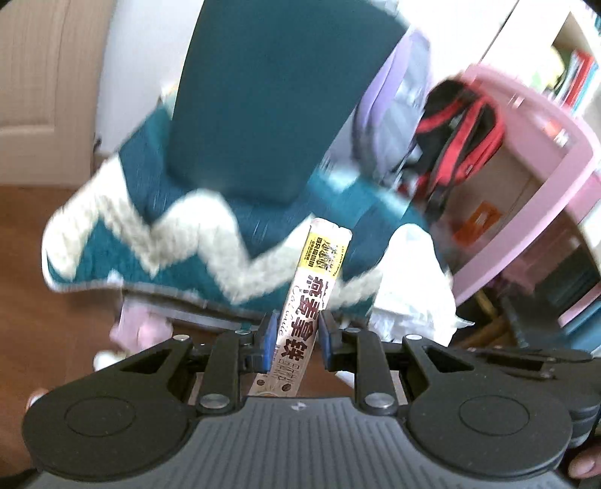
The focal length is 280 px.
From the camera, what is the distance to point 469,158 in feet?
1.71

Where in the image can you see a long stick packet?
(312, 301)

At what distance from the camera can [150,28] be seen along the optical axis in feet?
1.56

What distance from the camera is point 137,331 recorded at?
462 mm

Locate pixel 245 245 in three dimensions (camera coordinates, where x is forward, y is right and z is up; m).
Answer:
(0.352, -0.065, 0.006)

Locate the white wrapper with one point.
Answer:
[413, 290]

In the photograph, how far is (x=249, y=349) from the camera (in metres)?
0.10

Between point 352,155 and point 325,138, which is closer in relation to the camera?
point 325,138

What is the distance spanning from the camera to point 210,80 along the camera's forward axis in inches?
9.18

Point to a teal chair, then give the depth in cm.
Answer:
(271, 98), 25.5 cm

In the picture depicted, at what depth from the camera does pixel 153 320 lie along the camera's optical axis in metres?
0.49

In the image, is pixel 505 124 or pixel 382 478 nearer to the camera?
pixel 382 478

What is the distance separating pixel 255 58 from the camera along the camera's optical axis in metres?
0.22

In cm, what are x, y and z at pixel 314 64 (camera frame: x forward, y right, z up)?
(23.0, 1.6, 18.0)

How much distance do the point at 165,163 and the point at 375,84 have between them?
1.408ft

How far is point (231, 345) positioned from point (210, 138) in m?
0.26

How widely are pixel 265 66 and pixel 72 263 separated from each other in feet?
1.14

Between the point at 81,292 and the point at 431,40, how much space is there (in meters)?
1.09

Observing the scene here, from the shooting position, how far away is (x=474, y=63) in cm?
54.3

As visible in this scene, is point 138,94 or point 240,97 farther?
point 138,94
